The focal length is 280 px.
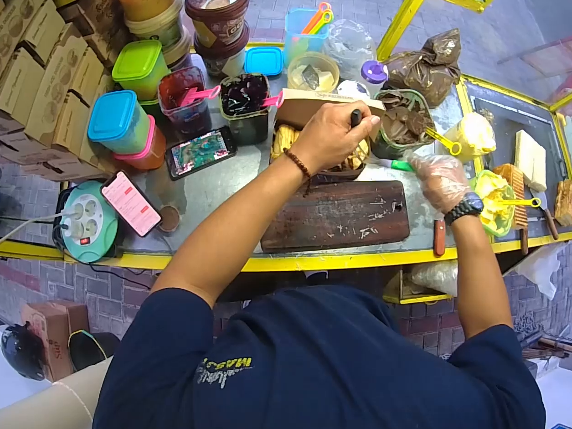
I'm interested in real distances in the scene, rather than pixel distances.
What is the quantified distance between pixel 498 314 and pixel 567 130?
3.462 feet

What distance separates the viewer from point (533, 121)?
2.393 feet

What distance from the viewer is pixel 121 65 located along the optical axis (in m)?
0.42

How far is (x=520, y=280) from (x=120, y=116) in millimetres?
2202

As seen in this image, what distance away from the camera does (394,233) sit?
0.60m

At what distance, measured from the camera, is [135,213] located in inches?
20.57

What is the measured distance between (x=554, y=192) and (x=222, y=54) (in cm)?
119.8

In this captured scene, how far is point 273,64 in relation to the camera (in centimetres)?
66.1

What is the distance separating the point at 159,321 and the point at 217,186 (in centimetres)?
39.0

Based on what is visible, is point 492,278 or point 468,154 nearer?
point 492,278

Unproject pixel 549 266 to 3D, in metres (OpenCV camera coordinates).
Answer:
(1.106, 0.243, 0.782)

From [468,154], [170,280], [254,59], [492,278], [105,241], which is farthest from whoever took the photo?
[254,59]

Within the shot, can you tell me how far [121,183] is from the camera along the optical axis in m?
0.49

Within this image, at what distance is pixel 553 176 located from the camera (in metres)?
0.70

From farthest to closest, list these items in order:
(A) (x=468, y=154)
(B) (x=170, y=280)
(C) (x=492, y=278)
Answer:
1. (A) (x=468, y=154)
2. (C) (x=492, y=278)
3. (B) (x=170, y=280)

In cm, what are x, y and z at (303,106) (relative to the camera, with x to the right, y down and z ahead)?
(3.0, -20.6, 50.8)

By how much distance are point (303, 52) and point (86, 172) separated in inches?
22.37

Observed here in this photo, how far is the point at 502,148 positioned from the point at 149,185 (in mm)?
1039

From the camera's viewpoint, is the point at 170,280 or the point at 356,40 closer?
the point at 170,280

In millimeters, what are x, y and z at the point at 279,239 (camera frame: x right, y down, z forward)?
(-13, 53, 591)

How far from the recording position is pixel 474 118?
577 mm

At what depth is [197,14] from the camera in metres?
0.41
